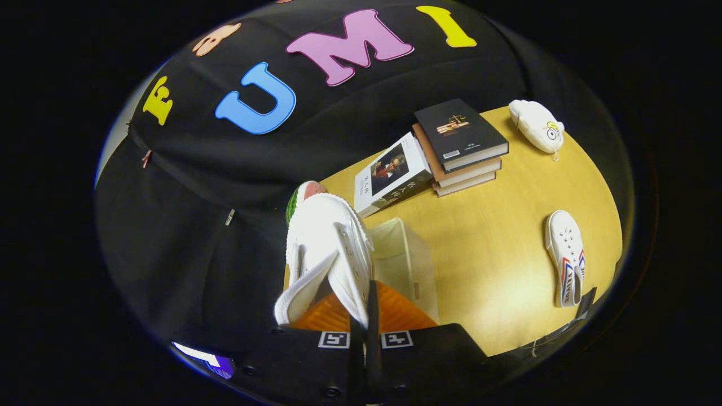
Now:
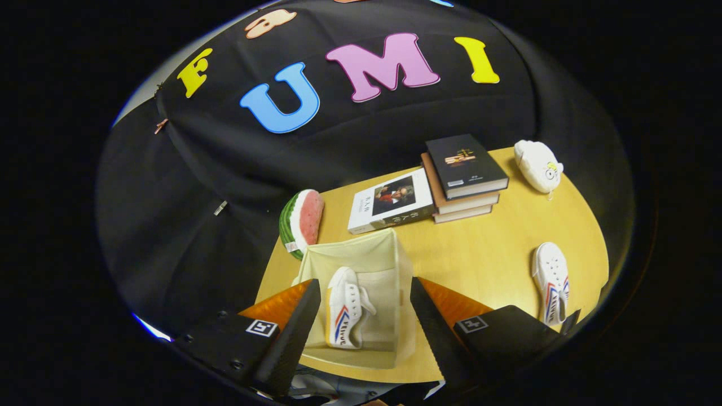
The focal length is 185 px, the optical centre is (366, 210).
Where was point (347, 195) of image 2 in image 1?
[347, 179]
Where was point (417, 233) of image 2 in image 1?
[421, 209]
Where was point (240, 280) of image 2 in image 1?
[265, 281]
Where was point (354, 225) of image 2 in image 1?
[359, 210]
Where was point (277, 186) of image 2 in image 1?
[277, 183]
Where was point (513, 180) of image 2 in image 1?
[514, 142]
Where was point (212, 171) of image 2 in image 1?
[211, 184]
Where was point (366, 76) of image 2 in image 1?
[335, 60]
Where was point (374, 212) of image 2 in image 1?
[374, 191]
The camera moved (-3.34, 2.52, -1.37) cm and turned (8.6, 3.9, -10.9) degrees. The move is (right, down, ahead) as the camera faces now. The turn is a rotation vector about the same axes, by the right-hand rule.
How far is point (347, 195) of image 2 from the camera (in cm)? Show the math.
Match in image 1: (347, 179)
Lens distortion: small
Without the rotation = (347, 179) rotated by (-8.6, -3.9, 10.9) degrees = (338, 203)
Shift in x = 338 - 347 = -9 px, too small to triangulate
Depth by eye ≈ 78.6 cm
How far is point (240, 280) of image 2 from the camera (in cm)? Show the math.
Match in image 1: (265, 281)
Lens distortion: too large to triangulate
Depth by eye ≈ 84.0 cm
